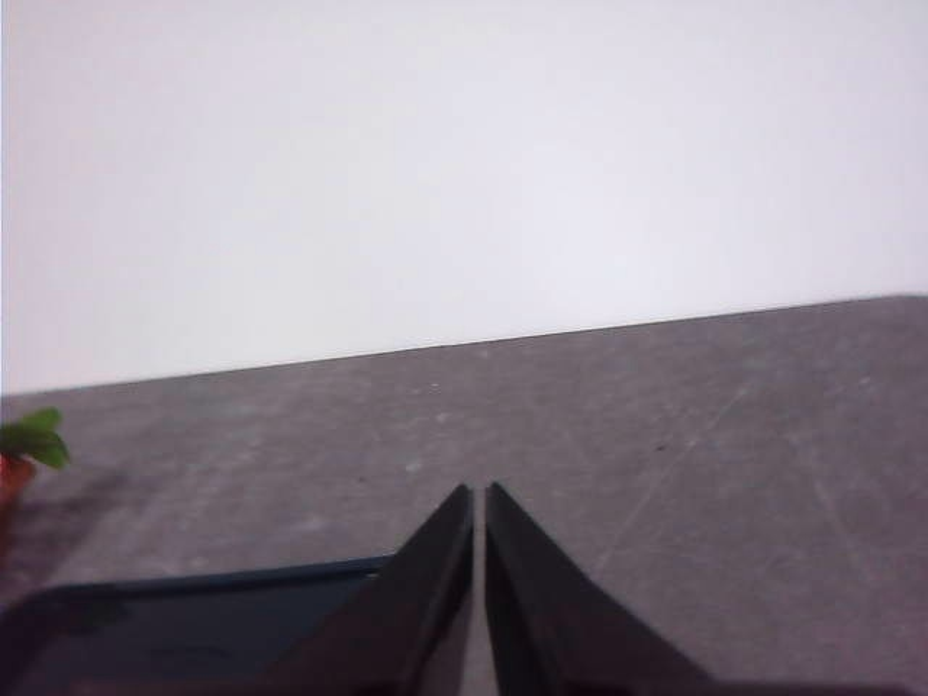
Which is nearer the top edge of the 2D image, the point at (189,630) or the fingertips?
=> The fingertips.
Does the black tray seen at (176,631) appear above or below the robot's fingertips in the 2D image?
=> Below.
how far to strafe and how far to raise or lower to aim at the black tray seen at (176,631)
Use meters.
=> Left 0.159 m / down 0.195 m.
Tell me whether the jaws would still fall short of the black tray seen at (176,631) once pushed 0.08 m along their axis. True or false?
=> True.
